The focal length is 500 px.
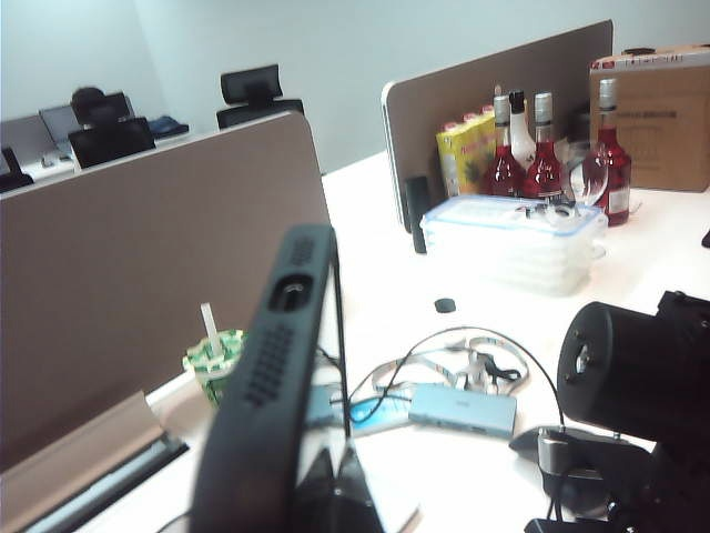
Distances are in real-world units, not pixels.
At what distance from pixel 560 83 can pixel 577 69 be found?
116 mm

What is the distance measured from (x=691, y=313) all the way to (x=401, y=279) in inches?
29.70

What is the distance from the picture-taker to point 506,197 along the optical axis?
1.044 meters

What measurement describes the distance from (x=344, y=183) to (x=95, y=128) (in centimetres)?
222.1

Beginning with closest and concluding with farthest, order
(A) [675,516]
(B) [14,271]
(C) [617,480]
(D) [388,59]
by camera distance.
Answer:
(A) [675,516]
(C) [617,480]
(B) [14,271]
(D) [388,59]

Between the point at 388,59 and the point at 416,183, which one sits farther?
the point at 388,59

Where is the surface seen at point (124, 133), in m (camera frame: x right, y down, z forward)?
(-1.547, -0.865, 3.269)

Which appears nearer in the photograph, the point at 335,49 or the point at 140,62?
the point at 335,49

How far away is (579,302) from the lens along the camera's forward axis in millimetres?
798

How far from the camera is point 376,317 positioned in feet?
2.839

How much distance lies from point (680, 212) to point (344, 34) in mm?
2201

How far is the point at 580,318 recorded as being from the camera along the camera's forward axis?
0.267 metres

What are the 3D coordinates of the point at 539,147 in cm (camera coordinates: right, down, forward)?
(33.9, -23.3, 97.8)

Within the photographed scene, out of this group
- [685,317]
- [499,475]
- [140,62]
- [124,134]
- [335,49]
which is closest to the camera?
[685,317]

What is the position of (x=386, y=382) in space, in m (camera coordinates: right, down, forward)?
(0.030, 0.158, 0.694)

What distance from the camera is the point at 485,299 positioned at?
0.855 metres

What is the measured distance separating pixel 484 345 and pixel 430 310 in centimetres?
14.7

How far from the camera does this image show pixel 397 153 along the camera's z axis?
102.5 cm

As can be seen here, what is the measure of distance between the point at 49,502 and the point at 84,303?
240 mm

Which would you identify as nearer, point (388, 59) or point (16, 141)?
point (388, 59)

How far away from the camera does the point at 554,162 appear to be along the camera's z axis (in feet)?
3.188

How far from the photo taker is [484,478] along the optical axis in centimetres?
52.8

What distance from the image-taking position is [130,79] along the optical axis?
4338 mm
